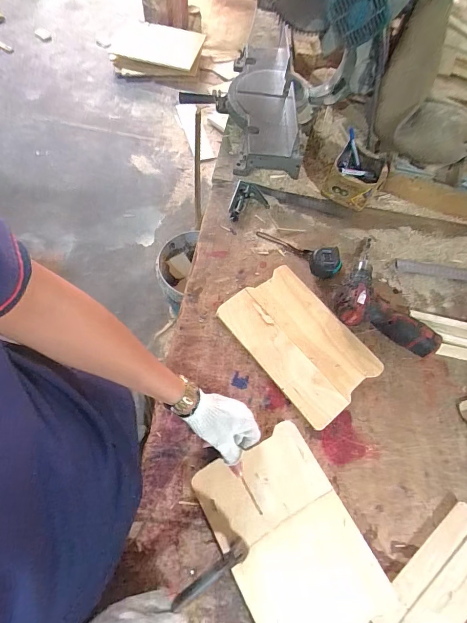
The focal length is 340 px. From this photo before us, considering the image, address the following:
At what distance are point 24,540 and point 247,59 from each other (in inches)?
40.16

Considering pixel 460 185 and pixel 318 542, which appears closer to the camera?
pixel 318 542

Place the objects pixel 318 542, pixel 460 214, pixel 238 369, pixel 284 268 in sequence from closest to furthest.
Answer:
1. pixel 318 542
2. pixel 238 369
3. pixel 284 268
4. pixel 460 214

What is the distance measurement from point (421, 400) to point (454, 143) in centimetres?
55.4

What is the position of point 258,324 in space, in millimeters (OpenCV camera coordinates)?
(48, 25, 643)

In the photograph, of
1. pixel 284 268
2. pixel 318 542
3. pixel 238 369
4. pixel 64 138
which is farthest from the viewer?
pixel 64 138

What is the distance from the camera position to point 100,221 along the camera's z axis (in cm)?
160.4

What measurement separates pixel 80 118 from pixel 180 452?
74.40 inches

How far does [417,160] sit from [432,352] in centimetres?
45.1

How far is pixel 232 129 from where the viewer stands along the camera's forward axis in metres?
0.841

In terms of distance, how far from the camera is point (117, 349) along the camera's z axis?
0.407 m

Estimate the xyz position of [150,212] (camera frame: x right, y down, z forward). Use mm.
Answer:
(-386, -460, 1584)

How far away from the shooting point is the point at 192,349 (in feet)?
2.055

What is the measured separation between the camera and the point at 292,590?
474mm

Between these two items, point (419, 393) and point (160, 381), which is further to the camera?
point (419, 393)

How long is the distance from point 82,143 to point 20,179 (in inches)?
14.06

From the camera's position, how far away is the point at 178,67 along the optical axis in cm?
185.7

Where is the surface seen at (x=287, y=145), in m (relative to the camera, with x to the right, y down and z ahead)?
(0.116, -0.358, 0.731)

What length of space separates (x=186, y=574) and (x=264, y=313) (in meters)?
0.425

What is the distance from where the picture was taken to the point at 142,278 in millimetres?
1487

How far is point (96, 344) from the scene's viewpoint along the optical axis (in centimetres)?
39.1

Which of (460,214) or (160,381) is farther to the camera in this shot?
(460,214)

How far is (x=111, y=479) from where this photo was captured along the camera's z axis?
0.376 m
